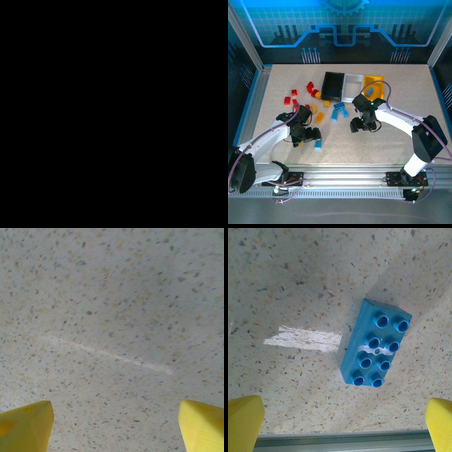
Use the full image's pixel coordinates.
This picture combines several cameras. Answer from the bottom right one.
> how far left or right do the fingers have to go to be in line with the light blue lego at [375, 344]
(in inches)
right 0.8
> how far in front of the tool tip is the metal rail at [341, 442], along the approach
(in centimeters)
6.2
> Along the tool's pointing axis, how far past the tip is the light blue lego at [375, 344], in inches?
1.7
